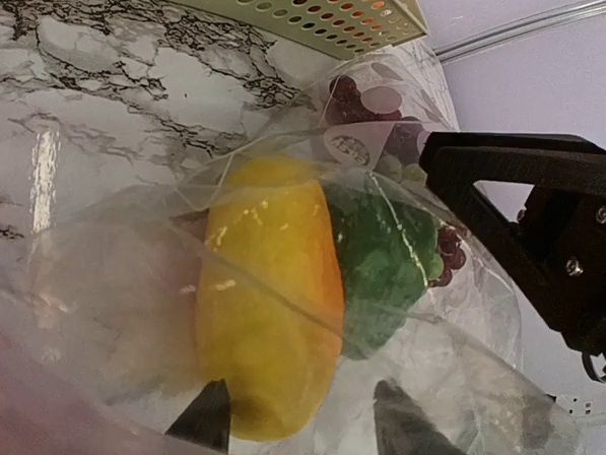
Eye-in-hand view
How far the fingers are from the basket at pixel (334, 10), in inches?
8.4
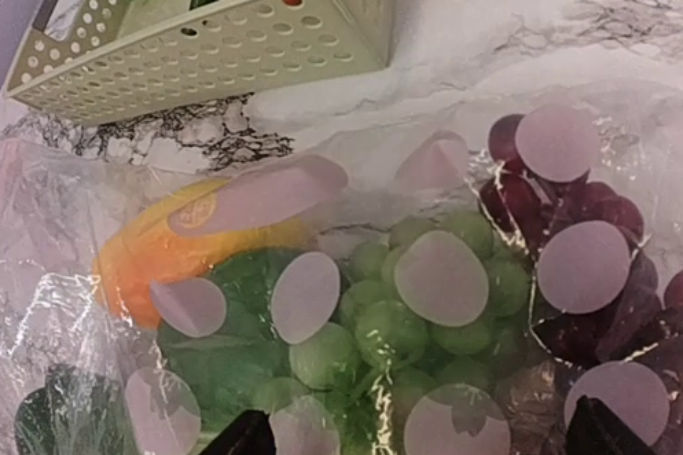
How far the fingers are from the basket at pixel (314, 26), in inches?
6.6
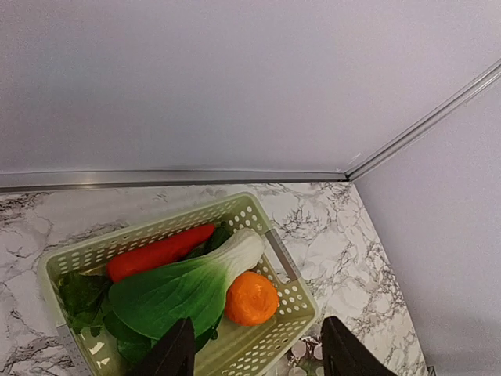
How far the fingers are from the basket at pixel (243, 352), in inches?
11.0
